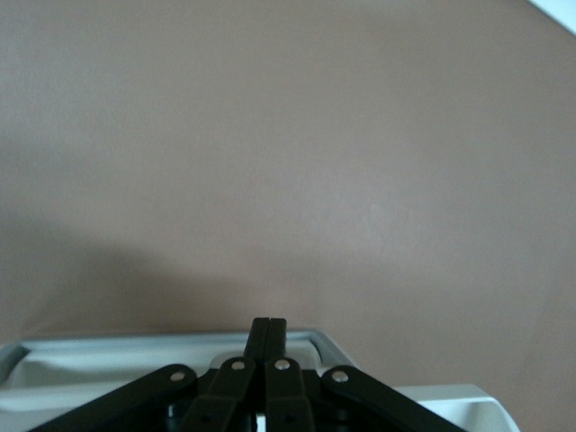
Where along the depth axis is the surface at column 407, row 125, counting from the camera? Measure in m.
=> 0.373 m.
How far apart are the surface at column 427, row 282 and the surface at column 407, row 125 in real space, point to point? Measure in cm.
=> 17.7 cm.
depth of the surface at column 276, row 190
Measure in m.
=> 0.341 m.
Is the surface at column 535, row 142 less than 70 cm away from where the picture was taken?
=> Yep.
